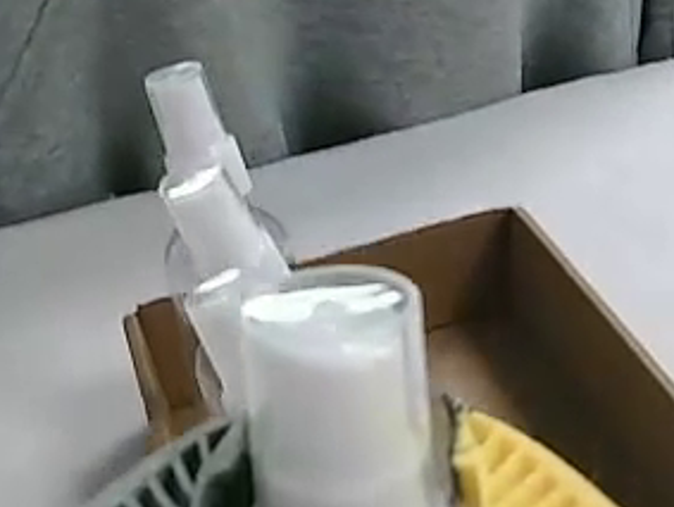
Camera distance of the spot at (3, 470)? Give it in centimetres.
38.6 cm.
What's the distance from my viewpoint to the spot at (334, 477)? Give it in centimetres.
11.2 cm.
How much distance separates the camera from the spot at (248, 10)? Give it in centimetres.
50.5 cm.
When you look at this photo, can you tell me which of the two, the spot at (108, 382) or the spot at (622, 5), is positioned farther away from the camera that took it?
The spot at (622, 5).
